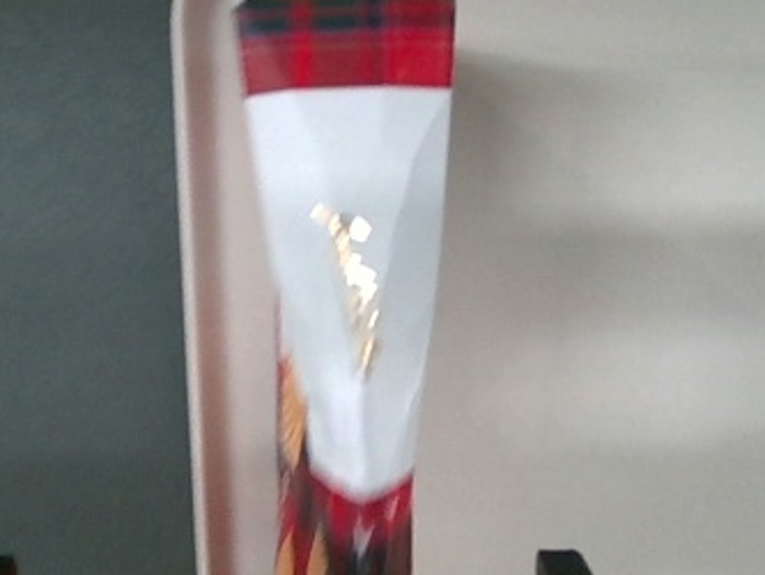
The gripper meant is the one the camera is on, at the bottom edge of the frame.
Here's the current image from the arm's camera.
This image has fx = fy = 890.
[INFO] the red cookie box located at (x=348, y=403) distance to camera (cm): 16
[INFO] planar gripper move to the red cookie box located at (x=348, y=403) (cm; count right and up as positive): 1, 3
